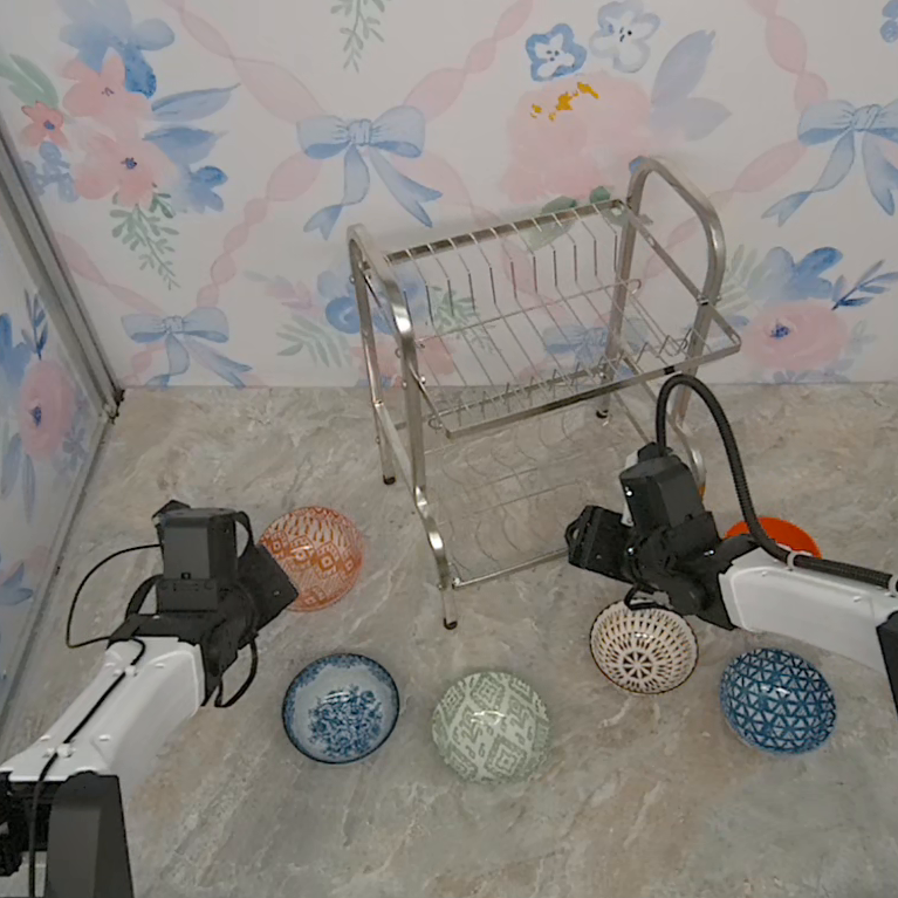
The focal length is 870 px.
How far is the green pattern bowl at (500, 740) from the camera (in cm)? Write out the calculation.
Real span ≈ 11.5 cm
Endpoints: (459, 781), (541, 699)
Span in the image = √((541 - 459)² + (781 - 699)²) = 116 px
Distance from the camera = focal length × real span / span in the image = 870 × 11.5 / 116 = 86.2 cm
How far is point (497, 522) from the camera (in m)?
1.091
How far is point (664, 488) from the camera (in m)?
0.765
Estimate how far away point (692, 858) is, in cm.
84.2
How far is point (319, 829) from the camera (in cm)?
85.8
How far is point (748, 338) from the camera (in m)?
1.194
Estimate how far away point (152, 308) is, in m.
1.152
